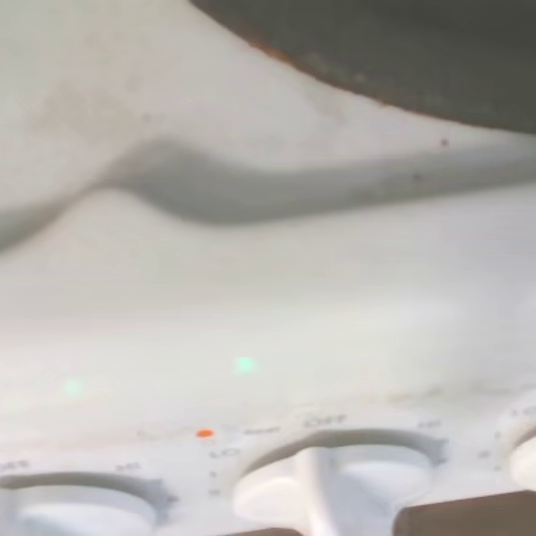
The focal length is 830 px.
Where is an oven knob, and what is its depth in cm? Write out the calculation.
Position in the image: (341, 496)
Opposite edges: (239, 515), (397, 515)
Span in the image = 397 - 239 = 158 px
True span: about 3.9 cm
Distance from the camera = focal length * true span / span in the image = 830 * 3.9 / 158 = 20.5 cm
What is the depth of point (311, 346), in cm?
15.7
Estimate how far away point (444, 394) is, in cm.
17.9
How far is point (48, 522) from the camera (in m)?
0.19
